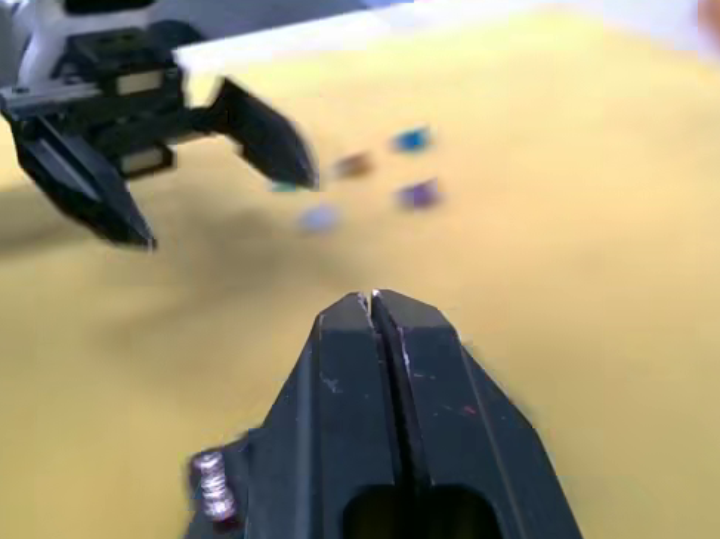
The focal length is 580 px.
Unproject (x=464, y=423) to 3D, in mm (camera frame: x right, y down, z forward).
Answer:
(12, 17, 66)

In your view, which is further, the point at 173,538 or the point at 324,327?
the point at 173,538

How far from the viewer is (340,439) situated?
6.2 cm

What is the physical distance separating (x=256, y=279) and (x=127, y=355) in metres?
0.064

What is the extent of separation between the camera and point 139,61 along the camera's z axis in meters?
0.234

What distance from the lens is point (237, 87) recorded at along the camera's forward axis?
0.860 ft

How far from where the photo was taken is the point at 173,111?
0.852ft

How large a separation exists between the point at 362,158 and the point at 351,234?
75 millimetres

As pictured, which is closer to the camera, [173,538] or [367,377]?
[367,377]

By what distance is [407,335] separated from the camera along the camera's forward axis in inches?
3.01

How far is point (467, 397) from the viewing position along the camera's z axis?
0.069 meters

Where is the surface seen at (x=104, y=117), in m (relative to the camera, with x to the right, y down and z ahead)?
(-0.109, -0.065, 0.237)

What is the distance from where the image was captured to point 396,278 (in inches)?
10.14

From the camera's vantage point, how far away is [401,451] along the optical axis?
65 mm

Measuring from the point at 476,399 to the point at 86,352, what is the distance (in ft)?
0.657

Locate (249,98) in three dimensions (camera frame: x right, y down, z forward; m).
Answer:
(-0.050, -0.078, 0.257)

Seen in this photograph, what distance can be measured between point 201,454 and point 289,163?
0.130 m

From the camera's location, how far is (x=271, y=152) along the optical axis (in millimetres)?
252

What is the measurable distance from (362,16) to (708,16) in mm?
317

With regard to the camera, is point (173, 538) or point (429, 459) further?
point (173, 538)
